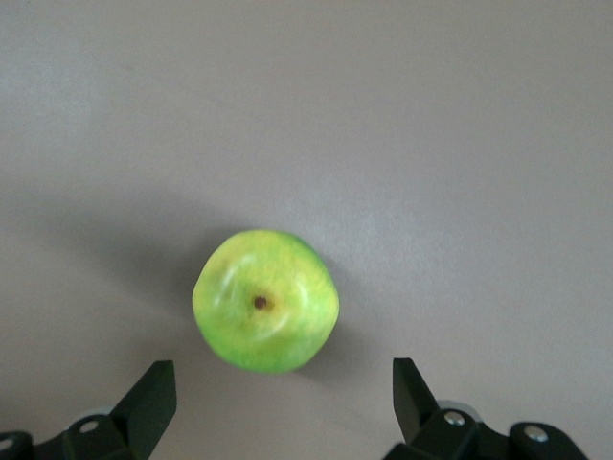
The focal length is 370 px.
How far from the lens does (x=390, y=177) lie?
25.1 cm

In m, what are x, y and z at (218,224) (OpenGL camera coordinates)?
(-0.059, 0.004, -0.245)

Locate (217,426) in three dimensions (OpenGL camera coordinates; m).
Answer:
(-0.059, -0.127, -0.240)

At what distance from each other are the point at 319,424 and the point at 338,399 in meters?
0.020

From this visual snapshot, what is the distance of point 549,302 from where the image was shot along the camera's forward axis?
25.1 centimetres

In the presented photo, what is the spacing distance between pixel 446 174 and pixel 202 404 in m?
0.223

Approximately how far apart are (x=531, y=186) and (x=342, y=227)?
134mm

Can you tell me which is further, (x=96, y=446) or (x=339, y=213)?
(x=339, y=213)

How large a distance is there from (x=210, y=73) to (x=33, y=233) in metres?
0.157

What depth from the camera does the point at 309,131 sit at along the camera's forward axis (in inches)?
9.84

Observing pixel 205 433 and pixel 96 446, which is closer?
pixel 96 446

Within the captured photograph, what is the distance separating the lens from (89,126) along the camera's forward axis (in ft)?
0.803

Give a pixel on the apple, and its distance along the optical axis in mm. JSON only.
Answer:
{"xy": [265, 301], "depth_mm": 177}

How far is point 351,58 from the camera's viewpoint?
253 mm

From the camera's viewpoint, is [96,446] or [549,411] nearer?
[96,446]

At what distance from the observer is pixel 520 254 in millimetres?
252

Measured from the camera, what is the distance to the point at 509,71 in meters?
0.256

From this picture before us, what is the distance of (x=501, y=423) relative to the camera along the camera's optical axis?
24.7 cm
